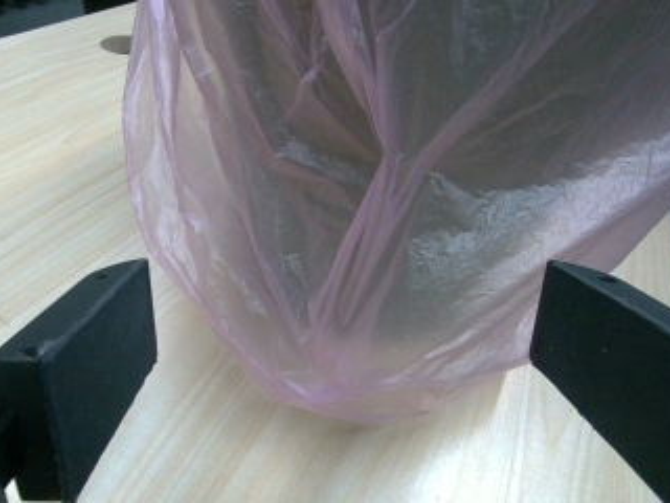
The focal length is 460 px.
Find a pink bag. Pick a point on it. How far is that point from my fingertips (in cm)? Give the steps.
Where the fingertips would meet: pixel (342, 281), depth ≈ 11.4 cm
Pink bag: pixel (390, 149), depth ≈ 12.1 cm
Forward = object depth - fingertip depth = 12.1 - 11.4 = 0.7 cm
Right of the fingertips ≈ 1.3 cm
Down from the fingertips ≈ -3.5 cm
Straight-line distance = √(forward² + right² + down²) = √(0.7² + 1.3² + (-3.5)²) = 3.8 cm
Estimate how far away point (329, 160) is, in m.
0.14
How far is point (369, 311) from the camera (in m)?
0.15
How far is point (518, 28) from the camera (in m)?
0.11
